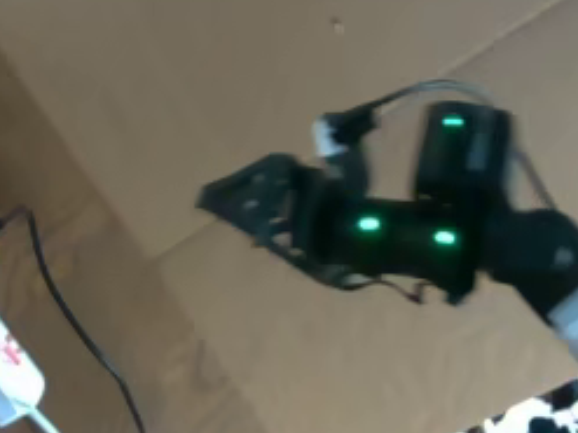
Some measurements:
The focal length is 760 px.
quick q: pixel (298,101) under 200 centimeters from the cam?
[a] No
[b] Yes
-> [b]
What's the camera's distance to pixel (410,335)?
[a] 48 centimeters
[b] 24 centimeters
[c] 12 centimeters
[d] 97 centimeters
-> [d]
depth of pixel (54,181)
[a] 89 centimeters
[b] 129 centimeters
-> [a]
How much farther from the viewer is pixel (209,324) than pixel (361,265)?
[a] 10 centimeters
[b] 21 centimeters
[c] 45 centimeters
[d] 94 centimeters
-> [c]
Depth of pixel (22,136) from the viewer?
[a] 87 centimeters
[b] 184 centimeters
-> [a]
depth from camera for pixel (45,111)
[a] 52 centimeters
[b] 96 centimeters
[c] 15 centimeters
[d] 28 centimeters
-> [b]
